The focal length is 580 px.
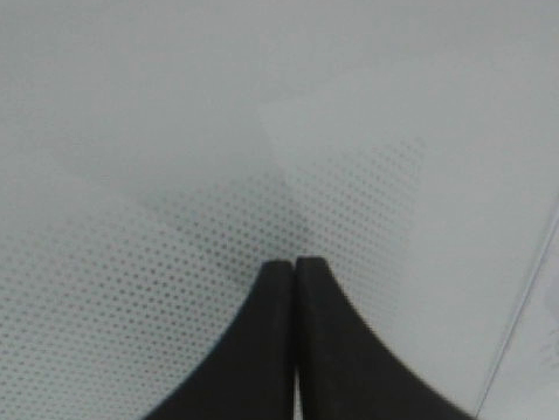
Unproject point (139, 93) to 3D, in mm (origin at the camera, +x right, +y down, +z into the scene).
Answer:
(-24, -20, 97)

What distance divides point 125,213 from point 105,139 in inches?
0.62

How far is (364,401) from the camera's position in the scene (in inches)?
2.81

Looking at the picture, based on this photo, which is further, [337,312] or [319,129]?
[319,129]

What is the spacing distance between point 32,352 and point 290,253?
0.056 m

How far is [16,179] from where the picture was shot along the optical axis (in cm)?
9.7

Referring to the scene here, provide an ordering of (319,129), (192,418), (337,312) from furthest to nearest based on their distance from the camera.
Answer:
(319,129) → (337,312) → (192,418)

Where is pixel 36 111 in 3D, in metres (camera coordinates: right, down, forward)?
(-0.039, -0.016, 0.093)

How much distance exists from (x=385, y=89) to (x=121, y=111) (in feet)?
0.175

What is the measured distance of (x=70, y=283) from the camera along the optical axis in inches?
4.42

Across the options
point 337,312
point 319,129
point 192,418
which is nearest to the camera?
point 192,418

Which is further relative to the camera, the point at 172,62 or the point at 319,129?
the point at 319,129

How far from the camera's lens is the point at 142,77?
0.095 meters

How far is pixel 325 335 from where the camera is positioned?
89 millimetres

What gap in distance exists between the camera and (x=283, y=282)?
106mm

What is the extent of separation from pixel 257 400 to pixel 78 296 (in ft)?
0.183

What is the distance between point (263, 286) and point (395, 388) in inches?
1.43

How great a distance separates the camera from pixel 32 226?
4.05 inches

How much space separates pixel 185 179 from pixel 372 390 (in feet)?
0.177

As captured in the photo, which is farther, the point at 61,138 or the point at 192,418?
the point at 61,138

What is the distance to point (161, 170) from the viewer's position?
107 millimetres

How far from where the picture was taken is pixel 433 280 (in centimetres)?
16.6

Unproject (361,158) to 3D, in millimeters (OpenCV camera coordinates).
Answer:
(18, -11, 126)
